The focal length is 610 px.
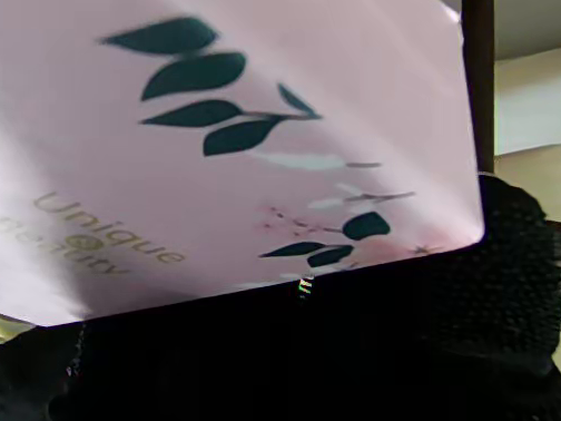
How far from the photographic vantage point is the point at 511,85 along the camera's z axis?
0.499m

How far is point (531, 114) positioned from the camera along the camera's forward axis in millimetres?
484

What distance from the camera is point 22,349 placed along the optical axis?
200 millimetres

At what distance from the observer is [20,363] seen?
0.651 feet

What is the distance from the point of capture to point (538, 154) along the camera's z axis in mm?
464

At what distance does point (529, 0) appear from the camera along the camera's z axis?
409 mm
